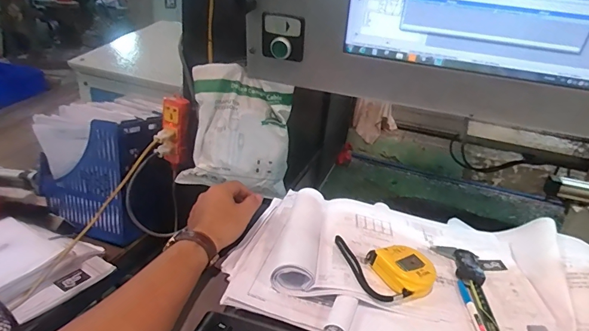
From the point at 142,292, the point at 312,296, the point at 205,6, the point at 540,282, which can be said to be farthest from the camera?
the point at 205,6

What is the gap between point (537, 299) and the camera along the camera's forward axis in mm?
478

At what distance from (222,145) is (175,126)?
22.0 cm

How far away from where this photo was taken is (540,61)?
46.9 centimetres

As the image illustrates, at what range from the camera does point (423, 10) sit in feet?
1.577

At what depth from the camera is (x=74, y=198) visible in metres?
1.101

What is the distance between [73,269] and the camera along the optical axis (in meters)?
0.918

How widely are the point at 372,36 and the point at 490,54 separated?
0.146 m

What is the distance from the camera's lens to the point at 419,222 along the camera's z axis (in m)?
0.634

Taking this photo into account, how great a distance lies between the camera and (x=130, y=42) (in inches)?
93.88

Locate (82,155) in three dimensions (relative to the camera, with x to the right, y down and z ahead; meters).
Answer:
(-0.548, -0.024, 1.034)

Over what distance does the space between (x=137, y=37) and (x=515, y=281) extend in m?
2.453

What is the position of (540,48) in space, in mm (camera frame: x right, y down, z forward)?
(289, -137, 462)

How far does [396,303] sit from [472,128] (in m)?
2.063

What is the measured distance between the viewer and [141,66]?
236.6 cm

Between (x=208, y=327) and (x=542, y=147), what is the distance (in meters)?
2.242

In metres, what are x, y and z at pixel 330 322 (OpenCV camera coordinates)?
(0.039, 0.169, 0.417)

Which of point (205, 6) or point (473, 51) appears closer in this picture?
point (473, 51)

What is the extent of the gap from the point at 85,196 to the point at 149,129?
25.9 cm

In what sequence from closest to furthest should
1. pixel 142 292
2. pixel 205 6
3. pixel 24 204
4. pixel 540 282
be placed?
pixel 142 292 < pixel 540 282 < pixel 205 6 < pixel 24 204

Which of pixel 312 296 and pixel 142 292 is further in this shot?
pixel 312 296

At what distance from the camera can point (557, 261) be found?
1.746 ft

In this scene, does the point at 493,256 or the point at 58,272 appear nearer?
the point at 493,256
